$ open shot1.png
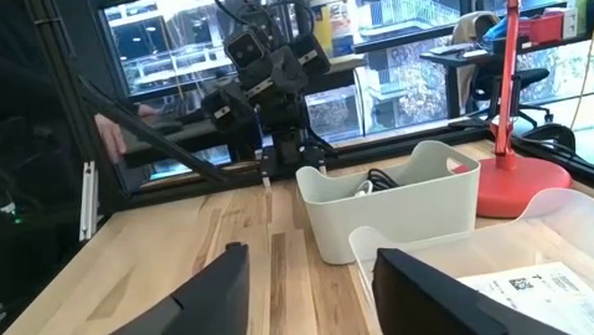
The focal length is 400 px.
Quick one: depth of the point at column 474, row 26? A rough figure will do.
128 in

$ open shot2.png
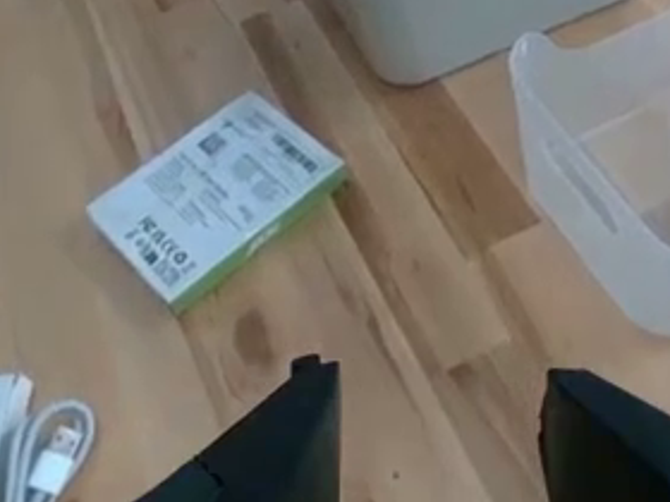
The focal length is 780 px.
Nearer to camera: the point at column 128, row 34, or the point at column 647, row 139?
the point at column 647, row 139

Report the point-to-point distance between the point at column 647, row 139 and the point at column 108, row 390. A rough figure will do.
12 in

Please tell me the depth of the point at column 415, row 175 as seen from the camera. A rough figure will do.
16 in

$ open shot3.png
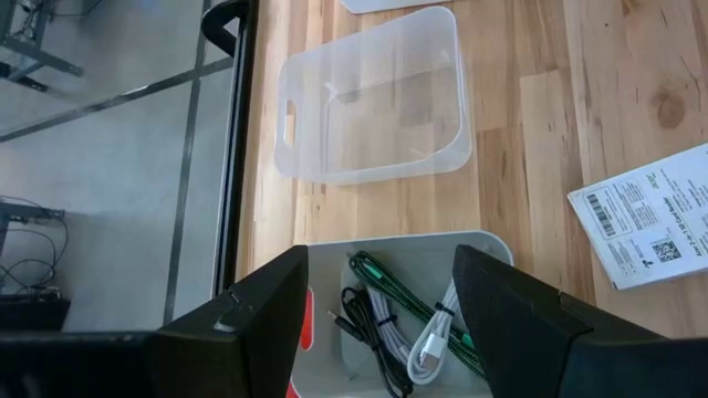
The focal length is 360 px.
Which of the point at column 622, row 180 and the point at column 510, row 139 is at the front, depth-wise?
the point at column 622, row 180

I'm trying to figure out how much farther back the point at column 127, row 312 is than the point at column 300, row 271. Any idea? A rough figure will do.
78 in

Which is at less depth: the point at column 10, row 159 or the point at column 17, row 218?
the point at column 17, row 218

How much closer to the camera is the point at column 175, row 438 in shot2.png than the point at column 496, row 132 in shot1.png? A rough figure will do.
8 in

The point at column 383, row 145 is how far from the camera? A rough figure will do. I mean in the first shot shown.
32 in

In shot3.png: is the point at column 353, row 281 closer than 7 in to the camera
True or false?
false

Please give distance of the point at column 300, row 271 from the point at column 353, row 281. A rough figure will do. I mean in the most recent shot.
12 in

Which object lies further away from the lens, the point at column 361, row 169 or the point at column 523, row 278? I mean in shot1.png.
the point at column 361, row 169

